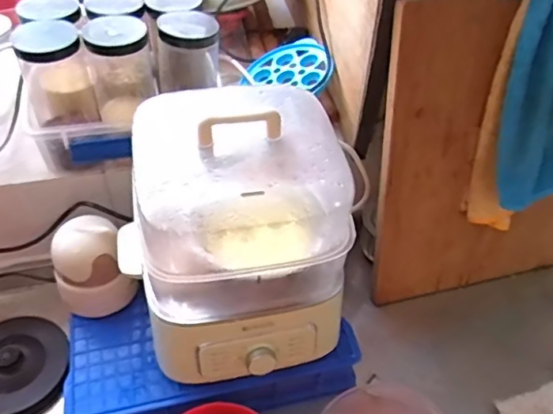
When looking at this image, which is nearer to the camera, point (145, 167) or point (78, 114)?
point (145, 167)

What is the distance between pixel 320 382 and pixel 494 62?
1.463 feet

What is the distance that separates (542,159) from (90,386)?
613mm

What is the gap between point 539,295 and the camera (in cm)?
86.4

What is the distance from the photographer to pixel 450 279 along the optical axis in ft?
2.701

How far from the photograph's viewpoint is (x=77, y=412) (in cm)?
62.3

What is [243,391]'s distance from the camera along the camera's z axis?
680 mm

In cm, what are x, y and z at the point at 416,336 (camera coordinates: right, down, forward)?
(20.5, 19.0, 79.4)

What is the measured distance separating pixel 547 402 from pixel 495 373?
0.080 meters

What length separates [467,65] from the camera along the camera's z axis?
2.134 ft

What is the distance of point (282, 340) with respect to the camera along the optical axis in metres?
0.617

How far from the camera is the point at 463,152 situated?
707 millimetres

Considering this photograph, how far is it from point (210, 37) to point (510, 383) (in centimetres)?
59.9

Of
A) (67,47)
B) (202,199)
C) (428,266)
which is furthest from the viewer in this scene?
(428,266)

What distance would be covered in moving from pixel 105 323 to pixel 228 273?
0.254 metres

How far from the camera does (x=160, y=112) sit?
58.2 cm

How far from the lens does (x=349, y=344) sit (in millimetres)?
691

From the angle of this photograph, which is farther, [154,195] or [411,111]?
[411,111]

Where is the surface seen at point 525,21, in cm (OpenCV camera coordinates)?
(27.9, -20.8, 60.6)

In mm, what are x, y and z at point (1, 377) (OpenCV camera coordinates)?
(-346, 214, 701)

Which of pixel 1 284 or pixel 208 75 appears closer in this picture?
pixel 208 75

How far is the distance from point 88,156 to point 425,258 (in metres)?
0.484

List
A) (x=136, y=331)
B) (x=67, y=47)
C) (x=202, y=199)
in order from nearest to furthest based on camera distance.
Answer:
(x=202, y=199) < (x=67, y=47) < (x=136, y=331)
